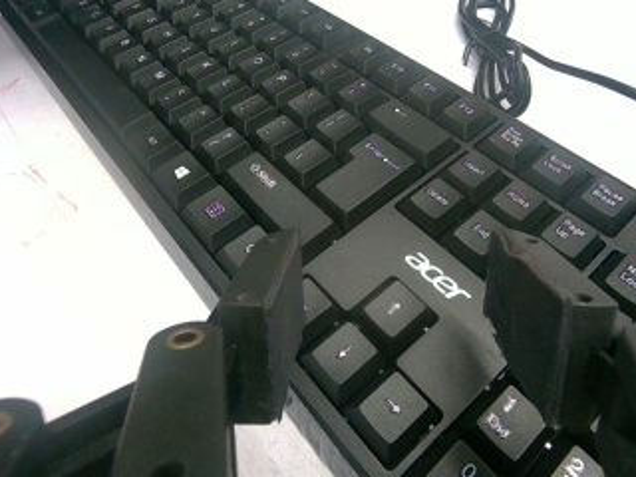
[request] Estimate the distance from the camera to the point at (541,60). (in cm) Number only.
[reply] 16.8
[request] From the camera, how far is the point at (269,458) (cm)? Number only.
[reply] 12.0
[request] Is it the point at (366,112) or the point at (324,42) that's closer to the camera?
[reply] point at (366,112)
[request] How far is the point at (551,150) from me, looking through this camera (cm)? Number only.
[reply] 14.7
[request] From the camera's point of view, which is nearer: the point at (515,291) or the point at (122,227)?
[reply] point at (515,291)
